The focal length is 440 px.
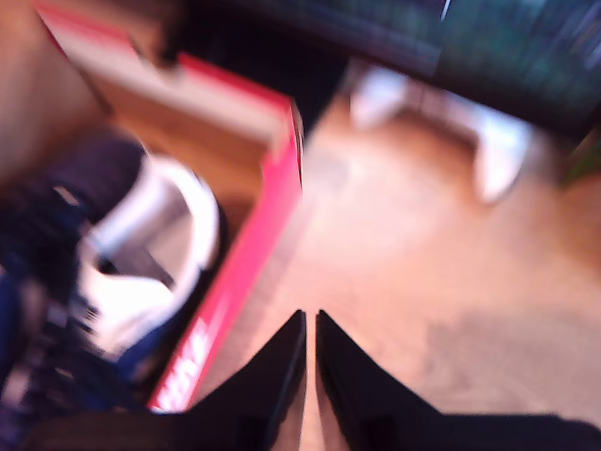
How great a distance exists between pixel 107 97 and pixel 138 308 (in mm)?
217

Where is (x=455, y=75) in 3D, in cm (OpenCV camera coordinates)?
(9.8, -9.5, 28.3)

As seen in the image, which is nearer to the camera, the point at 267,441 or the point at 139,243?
the point at 267,441

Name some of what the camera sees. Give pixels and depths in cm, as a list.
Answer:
- blue shoes [92, 287]: 26.8 cm

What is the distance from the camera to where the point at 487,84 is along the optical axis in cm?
27.8

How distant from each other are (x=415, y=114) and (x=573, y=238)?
0.177 metres

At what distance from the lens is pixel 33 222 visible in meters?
0.303

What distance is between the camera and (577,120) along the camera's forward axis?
26.8 cm

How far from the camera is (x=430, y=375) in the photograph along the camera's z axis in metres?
0.334

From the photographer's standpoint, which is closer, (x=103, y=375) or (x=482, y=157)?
(x=103, y=375)

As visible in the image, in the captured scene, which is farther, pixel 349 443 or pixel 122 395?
pixel 122 395

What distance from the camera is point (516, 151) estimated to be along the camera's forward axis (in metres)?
0.365

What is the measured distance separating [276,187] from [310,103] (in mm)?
155

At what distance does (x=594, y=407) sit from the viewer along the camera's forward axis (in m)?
0.323

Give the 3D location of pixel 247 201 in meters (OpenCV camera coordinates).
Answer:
(-0.047, -0.021, 0.391)

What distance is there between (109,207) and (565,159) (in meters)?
0.395

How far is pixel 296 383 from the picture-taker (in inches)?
4.10

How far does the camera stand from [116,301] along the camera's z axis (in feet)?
0.870
